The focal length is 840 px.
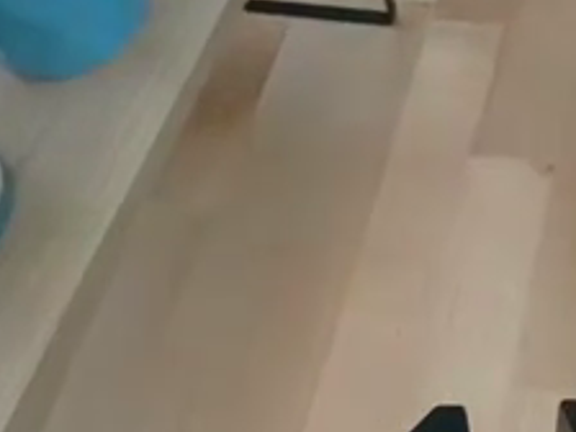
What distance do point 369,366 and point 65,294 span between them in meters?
0.169

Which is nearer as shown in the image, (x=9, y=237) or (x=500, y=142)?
(x=9, y=237)

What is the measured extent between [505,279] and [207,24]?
0.190 meters

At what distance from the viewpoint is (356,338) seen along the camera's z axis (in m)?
0.427

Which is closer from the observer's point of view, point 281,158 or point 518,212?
point 518,212

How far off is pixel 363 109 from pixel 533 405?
8.37 inches

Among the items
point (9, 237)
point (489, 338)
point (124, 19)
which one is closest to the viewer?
point (9, 237)

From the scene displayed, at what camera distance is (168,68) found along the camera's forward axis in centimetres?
35.5

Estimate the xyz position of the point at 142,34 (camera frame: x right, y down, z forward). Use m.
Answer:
(-0.058, -0.074, 0.367)

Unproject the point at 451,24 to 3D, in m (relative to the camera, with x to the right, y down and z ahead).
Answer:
(0.104, -0.120, 0.527)

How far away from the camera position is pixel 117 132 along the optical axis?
0.342 meters

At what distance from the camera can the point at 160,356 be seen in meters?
0.455

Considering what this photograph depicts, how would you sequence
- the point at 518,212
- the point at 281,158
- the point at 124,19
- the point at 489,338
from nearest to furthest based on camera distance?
the point at 124,19
the point at 489,338
the point at 518,212
the point at 281,158

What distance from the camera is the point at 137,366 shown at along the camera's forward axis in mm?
456

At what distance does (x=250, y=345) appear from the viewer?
1.453 feet

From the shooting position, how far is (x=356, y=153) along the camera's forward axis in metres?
0.492

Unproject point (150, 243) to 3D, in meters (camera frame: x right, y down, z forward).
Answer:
(-0.077, 0.017, 0.499)

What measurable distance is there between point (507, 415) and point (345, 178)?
0.560ft

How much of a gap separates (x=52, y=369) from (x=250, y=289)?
6.89 inches

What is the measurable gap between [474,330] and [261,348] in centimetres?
11.2

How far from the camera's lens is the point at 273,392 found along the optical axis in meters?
0.424

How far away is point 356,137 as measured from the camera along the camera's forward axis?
49.9 centimetres
